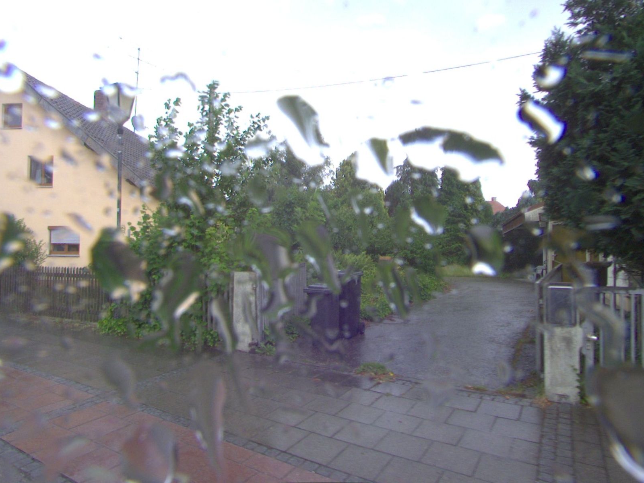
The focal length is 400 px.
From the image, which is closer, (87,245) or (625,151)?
(625,151)

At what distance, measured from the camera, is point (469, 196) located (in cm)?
3866

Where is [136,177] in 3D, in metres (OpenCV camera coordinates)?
(-6.70, -2.22, 14.35)

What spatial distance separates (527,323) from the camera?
6808 mm

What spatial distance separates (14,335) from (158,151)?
393 cm

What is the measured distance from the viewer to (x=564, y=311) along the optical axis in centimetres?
365

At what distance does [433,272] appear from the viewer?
18634mm

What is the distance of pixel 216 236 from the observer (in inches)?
253

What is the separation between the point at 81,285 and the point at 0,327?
1.53m

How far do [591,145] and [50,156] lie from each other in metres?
17.9

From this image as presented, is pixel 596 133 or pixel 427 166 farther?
pixel 427 166

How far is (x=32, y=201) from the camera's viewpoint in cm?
1554

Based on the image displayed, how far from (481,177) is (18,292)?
38271mm

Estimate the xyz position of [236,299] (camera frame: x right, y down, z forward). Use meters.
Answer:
(-1.24, 0.82, 5.75)

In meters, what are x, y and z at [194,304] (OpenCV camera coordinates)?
(-1.91, 0.91, 5.90)

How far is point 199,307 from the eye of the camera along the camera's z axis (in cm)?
581

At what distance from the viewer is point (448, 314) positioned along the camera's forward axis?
8.01m

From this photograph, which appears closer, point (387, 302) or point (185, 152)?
point (185, 152)

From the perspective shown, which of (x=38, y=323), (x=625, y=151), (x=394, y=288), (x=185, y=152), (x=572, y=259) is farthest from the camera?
(x=572, y=259)

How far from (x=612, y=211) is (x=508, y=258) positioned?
27.2 meters

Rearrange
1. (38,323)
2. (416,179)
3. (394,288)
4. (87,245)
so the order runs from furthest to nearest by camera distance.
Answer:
(416,179)
(87,245)
(394,288)
(38,323)

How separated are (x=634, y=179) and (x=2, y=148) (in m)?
20.0

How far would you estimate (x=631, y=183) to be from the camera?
3640 mm
